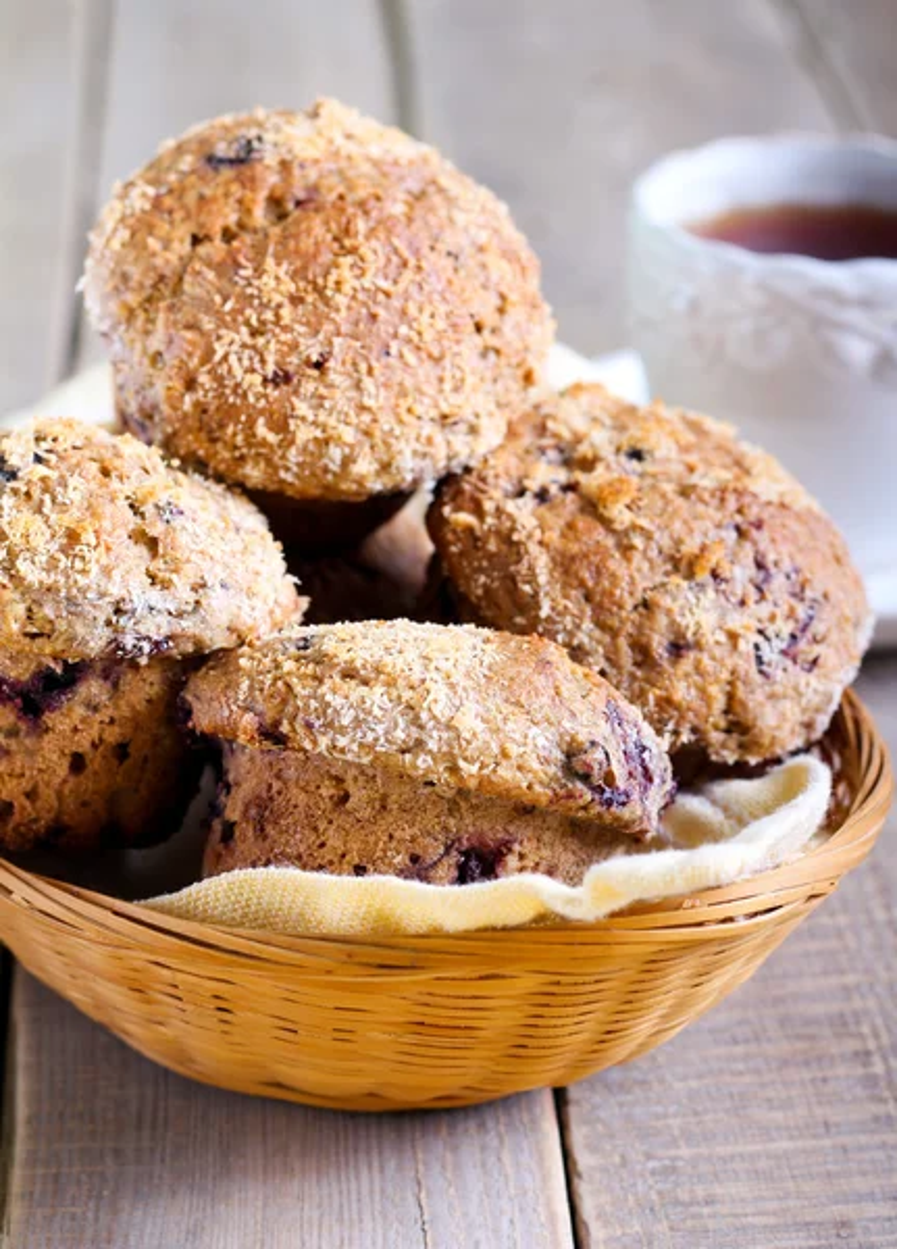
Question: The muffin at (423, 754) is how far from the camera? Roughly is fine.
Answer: 36 centimetres

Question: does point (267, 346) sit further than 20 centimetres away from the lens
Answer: Yes

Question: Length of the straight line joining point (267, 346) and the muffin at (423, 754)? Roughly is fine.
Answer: 9 centimetres

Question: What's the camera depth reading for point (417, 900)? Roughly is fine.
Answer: 36 centimetres

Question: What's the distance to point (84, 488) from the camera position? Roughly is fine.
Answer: 38 centimetres

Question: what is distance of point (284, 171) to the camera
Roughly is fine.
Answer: 42 centimetres

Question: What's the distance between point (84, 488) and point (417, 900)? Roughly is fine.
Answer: 9 centimetres

